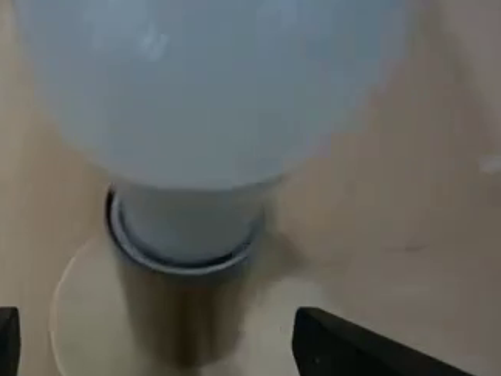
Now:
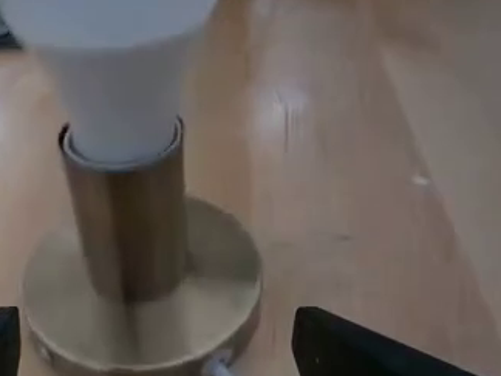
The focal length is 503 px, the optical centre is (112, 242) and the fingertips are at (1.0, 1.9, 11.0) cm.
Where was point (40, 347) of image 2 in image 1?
out of view
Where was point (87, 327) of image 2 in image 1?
out of view
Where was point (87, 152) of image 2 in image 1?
[141, 237]
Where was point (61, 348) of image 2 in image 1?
out of view
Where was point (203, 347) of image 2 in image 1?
out of view
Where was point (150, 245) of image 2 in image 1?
[215, 328]
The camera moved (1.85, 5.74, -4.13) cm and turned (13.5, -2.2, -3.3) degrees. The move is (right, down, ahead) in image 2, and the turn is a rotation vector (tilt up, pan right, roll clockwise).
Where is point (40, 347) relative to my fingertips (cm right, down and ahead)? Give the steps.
Match in image 1: out of view, so can't triangulate
Estimated depth ≈ 19.5 cm
Right of the camera = (x − centre x) × depth / focal length = (40 − 112) × 19.5 / 503 = -2.8 cm
Down from the camera = (y − centre y) × depth / focal length = (347 − 242) × 19.5 / 503 = 4.1 cm
Offset = (right, down, depth) − fingertips = (-2.8, 4.1, 19.5) − (1.0, 1.9, 11.0) = (-3.8, 2.2, 8.5) cm
Between the fingers? no
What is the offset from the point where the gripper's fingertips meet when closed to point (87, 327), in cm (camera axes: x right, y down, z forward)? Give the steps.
Match in image 1: out of view, so can't triangulate
Estimated depth ≈ 19.3 cm
Right of the camera = (x − centre x) × depth / focal length = (87 − 112) × 19.3 / 503 = -1.0 cm
Down from the camera = (y − centre y) × depth / focal length = (327 − 242) × 19.3 / 503 = 3.3 cm
Offset = (right, down, depth) − fingertips = (-1.0, 3.3, 19.3) − (1.0, 1.9, 11.0) = (-2.0, 1.4, 8.3) cm
Between the fingers? no
